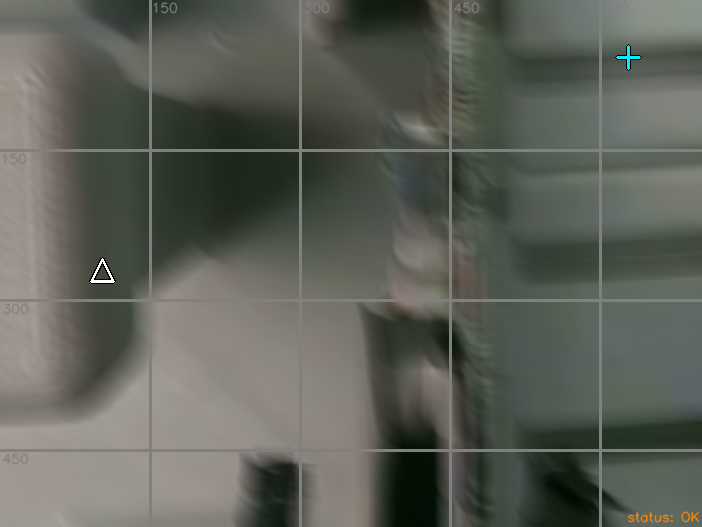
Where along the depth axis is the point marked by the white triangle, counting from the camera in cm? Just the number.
7.9

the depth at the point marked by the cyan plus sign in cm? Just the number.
21.8

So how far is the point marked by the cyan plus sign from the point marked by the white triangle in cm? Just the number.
16.5

